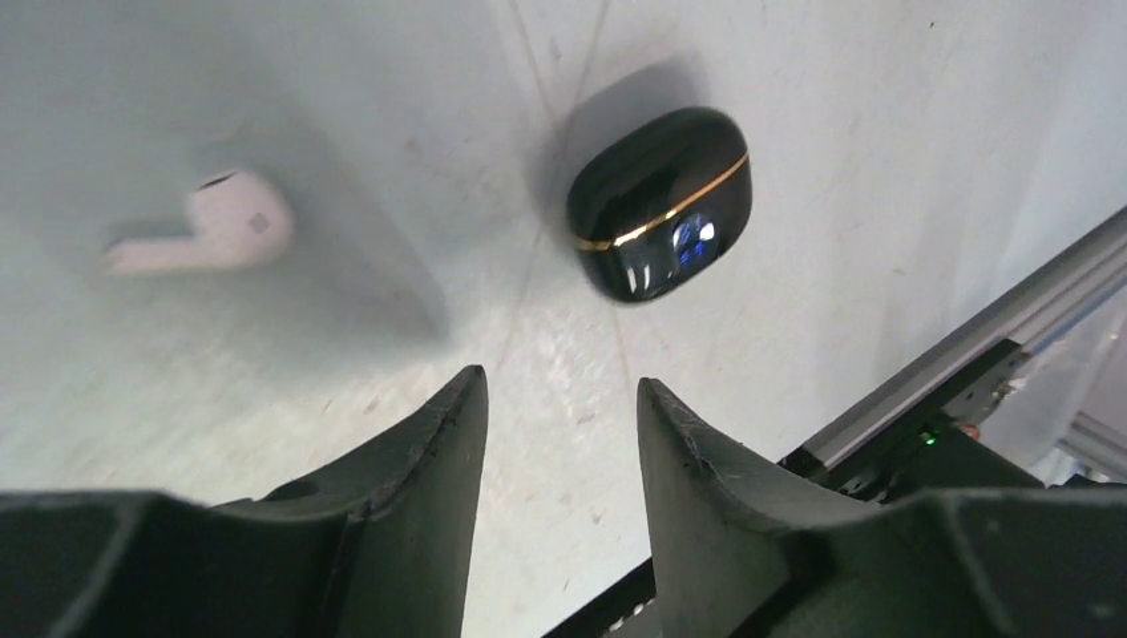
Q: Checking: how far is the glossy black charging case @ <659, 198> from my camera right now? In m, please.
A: Around 0.137 m.
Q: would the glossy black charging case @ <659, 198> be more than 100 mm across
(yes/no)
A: no
